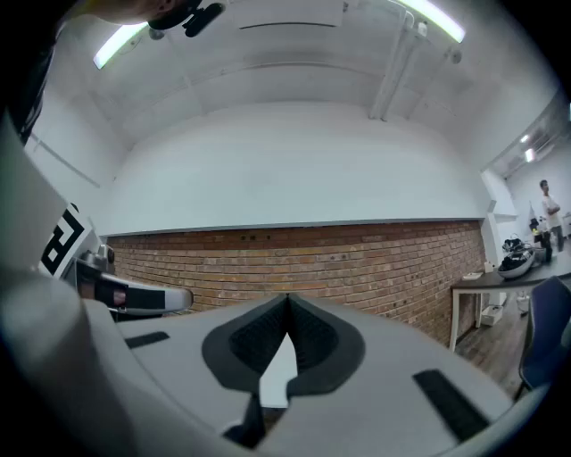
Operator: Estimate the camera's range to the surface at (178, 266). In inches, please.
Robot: 37.2 inches
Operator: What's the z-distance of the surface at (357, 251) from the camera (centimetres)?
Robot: 92.7 centimetres
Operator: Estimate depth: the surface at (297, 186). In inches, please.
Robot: 37.3 inches
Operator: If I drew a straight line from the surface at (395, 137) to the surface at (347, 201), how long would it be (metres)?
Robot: 1.240 metres
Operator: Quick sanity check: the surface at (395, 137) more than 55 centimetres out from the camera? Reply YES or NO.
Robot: YES
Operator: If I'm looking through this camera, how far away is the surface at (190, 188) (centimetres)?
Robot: 100.0 centimetres
